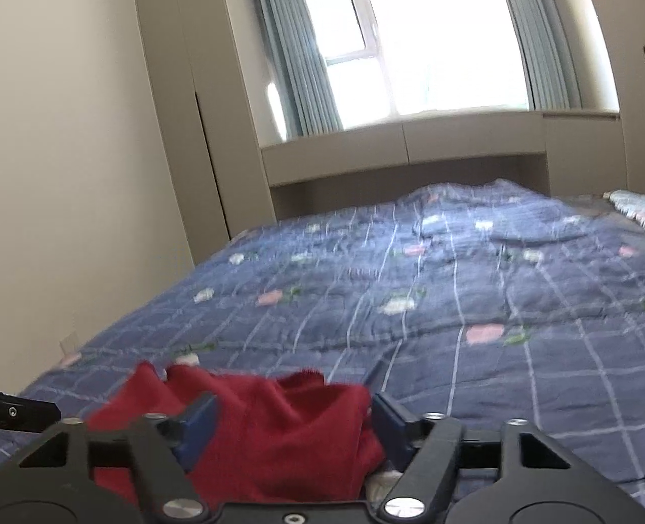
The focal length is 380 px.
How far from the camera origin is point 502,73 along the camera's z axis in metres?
1.89

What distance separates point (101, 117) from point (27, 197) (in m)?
0.60

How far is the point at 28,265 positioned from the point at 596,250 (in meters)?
1.62

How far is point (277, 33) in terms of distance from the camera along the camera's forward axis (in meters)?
2.03

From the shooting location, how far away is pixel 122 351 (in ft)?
1.70

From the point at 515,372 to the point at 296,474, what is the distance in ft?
0.69

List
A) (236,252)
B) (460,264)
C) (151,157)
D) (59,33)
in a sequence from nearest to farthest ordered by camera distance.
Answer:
(460,264), (236,252), (59,33), (151,157)

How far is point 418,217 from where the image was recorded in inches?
40.06

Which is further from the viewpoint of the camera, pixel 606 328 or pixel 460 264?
pixel 460 264

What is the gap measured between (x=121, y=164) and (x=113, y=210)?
0.811 ft

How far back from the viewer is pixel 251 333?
0.50 metres

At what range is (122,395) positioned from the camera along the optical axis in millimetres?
290

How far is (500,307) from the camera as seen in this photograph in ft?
1.37

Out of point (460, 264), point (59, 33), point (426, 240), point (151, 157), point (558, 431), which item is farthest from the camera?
point (151, 157)

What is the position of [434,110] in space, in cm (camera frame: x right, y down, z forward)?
(67.5, -92.0, 208.4)

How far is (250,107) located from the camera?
179.0 centimetres

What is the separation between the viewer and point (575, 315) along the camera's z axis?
35.6 cm

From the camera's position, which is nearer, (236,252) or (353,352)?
(353,352)

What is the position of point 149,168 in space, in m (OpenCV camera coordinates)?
(-0.894, -0.514, 1.804)

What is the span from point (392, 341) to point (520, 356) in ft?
0.49

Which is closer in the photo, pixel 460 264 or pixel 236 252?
pixel 460 264

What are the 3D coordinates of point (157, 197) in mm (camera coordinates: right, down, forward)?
(-865, -362, 1859)

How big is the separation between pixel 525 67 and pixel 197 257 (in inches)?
88.83
